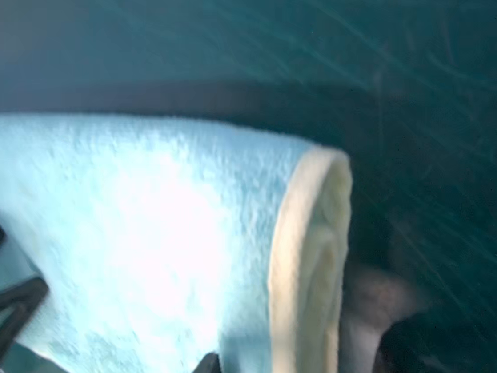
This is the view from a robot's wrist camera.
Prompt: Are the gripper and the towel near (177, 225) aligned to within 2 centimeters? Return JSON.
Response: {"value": false}

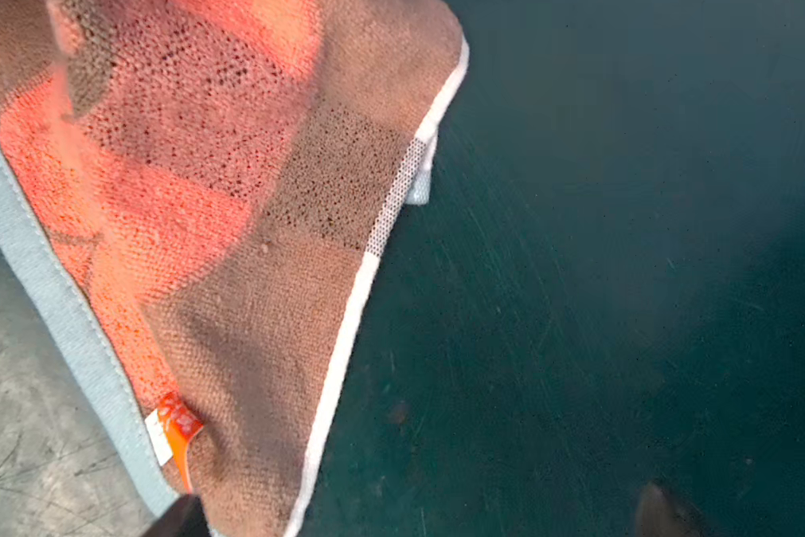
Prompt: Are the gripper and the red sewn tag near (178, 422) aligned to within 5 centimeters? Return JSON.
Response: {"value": false}

